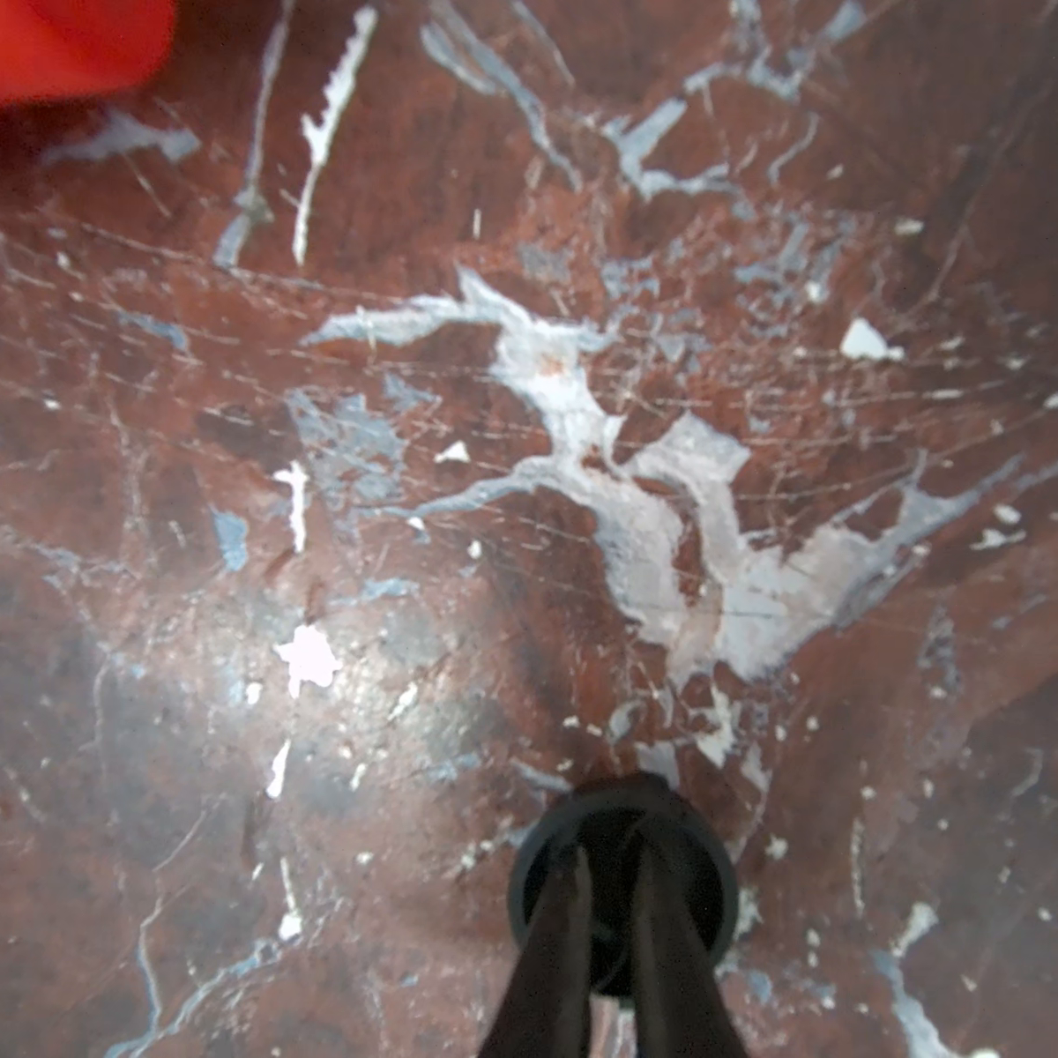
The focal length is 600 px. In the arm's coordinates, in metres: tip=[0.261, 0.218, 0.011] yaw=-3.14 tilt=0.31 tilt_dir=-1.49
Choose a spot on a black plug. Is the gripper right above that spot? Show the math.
Black plug: at (720, 883)
Where the gripper would land: (610, 867)
Error right in the image ≈ 0.017 m
Error up in the image ≈ -0.001 m
Image right, in the arm's axes = (cos(yaw), sin(yaw)) = (cos(-3.14), sin(-3.14)) = (-1.000, -0.002)
Image up, in the arm's axes = (-sin(yaw), cos(yaw)) = (0.002, -1.000)
Move = error right · image right + error up · image up = 0.017 · (-1.000, -0.002) + (-0.001) · (0.002, -1.000) = (-0.017, 0.001) m
Target = tip + move = (0.261, 0.218) + (-0.017, 0.001) = (0.244, 0.219) m
Distance to move = √((-0.017)² + 0.001²) = 0.017 m
Lined up (within 0.02 m)? 0.017 < 0.02, so yes
